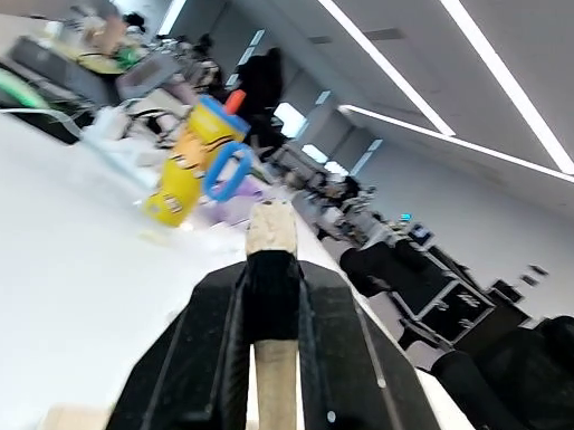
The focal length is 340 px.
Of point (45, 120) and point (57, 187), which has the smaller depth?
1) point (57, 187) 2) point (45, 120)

1

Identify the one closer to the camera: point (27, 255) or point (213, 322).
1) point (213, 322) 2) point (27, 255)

1

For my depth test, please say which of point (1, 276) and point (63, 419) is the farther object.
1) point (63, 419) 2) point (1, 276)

2

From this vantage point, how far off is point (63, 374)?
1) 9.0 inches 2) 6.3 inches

1

